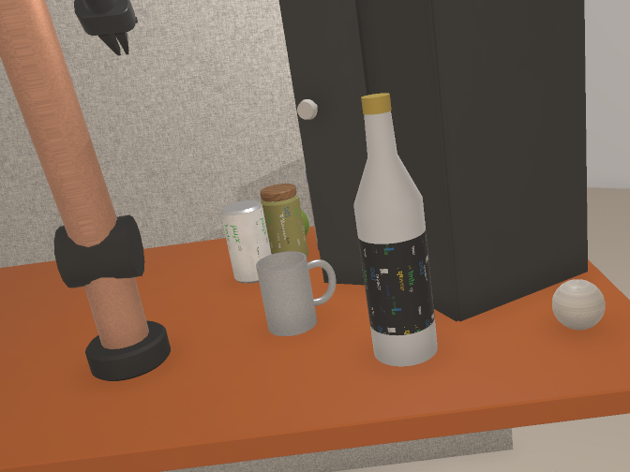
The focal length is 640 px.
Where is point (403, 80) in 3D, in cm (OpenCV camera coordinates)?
(10.7, -18.8, 76.5)

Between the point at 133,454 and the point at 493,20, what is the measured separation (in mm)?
608

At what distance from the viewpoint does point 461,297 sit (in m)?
0.793

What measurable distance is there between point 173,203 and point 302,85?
78.2 centimetres

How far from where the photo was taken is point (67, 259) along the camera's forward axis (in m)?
0.755

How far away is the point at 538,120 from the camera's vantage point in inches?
30.63

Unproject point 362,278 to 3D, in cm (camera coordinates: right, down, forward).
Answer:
(7.1, 6.3, 94.8)

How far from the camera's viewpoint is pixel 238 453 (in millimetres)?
654

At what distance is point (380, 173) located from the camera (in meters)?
0.668

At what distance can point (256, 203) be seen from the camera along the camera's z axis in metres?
1.020

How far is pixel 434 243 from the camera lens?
2.628 ft

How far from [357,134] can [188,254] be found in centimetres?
49.1

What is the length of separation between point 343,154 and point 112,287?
0.350 metres

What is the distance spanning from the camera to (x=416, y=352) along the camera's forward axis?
718 millimetres

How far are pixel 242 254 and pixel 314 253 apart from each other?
155 mm

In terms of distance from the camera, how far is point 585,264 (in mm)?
874

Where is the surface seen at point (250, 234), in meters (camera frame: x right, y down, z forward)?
(-0.100, -0.002, 1.005)

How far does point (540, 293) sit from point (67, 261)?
0.593 m
